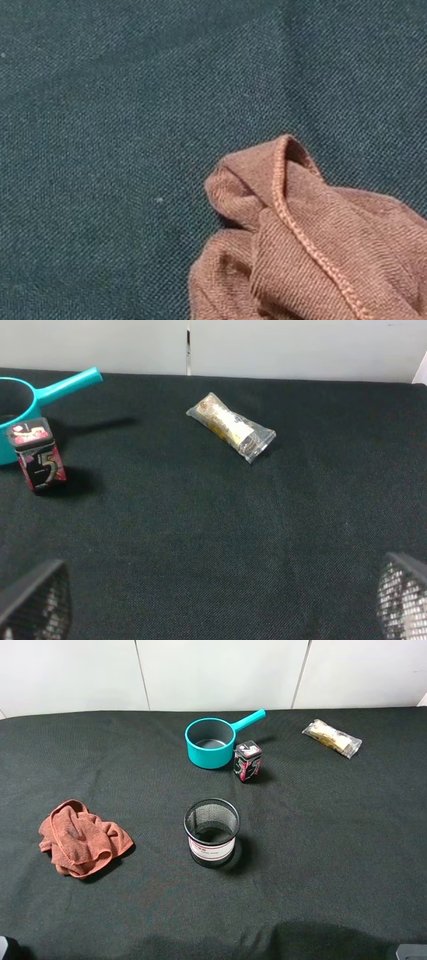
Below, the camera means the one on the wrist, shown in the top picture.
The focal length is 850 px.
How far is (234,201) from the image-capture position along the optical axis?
1.242 feet

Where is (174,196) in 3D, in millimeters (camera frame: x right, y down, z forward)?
(-19, 17, 409)

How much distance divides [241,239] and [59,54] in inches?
6.38

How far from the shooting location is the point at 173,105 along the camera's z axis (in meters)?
0.442

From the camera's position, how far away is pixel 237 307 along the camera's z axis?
362mm

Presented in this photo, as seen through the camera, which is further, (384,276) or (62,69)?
(62,69)

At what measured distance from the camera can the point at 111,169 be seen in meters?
0.417

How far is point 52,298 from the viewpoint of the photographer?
37.6cm

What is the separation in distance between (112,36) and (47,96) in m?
0.053

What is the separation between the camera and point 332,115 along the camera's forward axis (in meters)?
0.441

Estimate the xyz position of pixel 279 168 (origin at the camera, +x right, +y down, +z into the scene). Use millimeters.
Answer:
(27, 4, 359)

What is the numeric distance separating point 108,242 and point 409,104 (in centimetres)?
17.0

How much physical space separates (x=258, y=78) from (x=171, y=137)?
0.193 feet

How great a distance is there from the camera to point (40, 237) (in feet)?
1.293

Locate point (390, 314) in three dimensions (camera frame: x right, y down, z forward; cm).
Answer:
(6.5, 5.7, 31.6)

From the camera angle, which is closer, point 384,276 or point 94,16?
point 384,276

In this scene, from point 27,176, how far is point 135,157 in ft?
0.178

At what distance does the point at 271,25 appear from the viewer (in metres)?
0.474

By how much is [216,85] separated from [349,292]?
16.7 centimetres

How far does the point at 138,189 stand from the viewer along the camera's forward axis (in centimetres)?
41.1
